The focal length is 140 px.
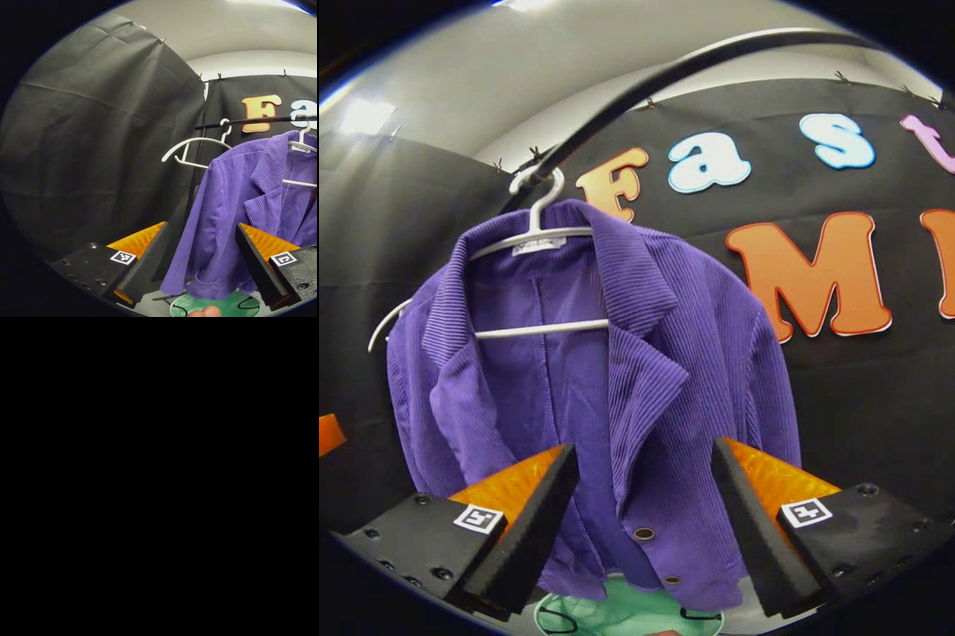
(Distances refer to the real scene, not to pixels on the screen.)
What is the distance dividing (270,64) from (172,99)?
1350 mm

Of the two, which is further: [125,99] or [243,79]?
[243,79]

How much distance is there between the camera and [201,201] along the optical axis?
0.251 metres

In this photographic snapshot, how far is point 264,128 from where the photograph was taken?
0.591 m

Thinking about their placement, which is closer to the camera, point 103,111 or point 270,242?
point 270,242

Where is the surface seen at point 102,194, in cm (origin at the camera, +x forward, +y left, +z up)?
(53.7, 24.3, -15.9)

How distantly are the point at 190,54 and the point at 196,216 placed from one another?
2.352 meters

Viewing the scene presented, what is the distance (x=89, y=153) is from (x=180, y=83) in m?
0.699

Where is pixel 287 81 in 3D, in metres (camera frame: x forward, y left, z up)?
(0.497, -0.782, 0.627)

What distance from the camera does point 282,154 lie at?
0.179 meters

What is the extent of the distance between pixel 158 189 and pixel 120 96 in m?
0.556

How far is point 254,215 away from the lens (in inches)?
7.31

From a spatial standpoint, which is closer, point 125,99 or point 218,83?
point 125,99

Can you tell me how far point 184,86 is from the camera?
2.648ft

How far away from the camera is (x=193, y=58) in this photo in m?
1.634

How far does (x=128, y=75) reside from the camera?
0.532 meters

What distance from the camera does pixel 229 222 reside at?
0.209 m

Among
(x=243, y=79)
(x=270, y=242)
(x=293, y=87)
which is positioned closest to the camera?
(x=270, y=242)

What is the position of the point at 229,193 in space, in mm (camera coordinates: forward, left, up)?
(224, -126, -74)

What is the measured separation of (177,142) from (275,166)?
0.661 meters

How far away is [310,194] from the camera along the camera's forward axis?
0.159m

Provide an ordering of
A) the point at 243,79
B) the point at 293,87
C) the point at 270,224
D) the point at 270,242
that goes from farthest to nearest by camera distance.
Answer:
the point at 243,79 > the point at 293,87 > the point at 270,224 > the point at 270,242

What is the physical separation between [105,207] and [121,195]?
0.096 m
